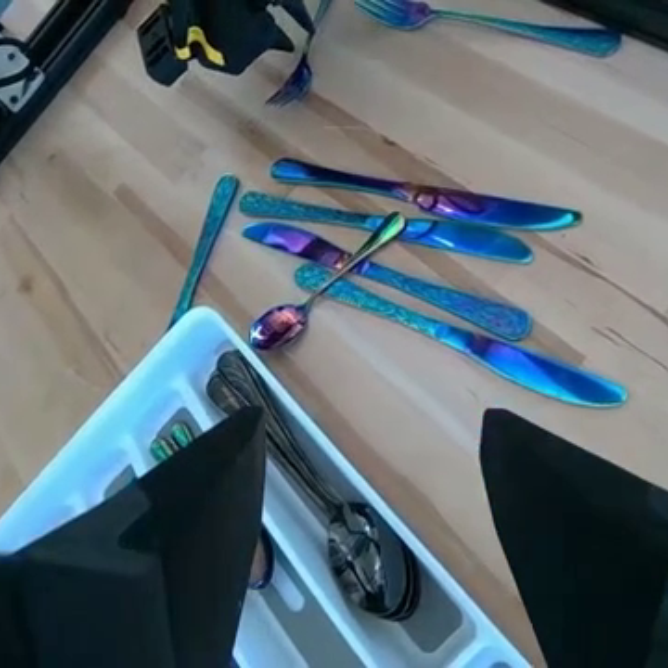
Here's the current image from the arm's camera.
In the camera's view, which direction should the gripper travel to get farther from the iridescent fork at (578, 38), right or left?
left
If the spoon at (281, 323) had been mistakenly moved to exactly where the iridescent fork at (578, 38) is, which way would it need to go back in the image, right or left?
left
